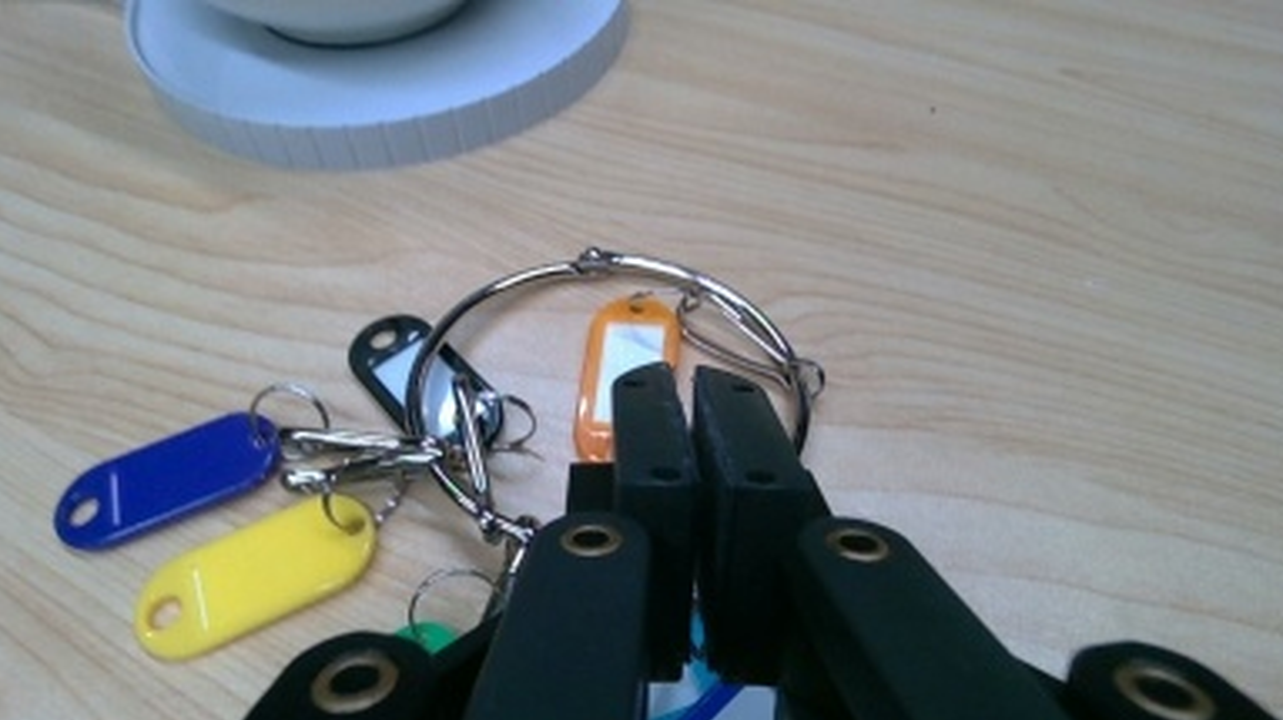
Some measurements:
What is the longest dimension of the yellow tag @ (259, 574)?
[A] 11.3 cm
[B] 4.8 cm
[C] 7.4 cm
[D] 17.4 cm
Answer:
[B]
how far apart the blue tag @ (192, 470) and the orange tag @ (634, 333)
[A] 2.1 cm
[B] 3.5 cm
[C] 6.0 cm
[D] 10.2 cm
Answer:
[D]
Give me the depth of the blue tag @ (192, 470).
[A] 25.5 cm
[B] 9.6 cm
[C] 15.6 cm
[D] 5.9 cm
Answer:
[C]
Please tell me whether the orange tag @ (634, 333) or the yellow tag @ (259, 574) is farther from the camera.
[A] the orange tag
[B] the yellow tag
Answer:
[A]
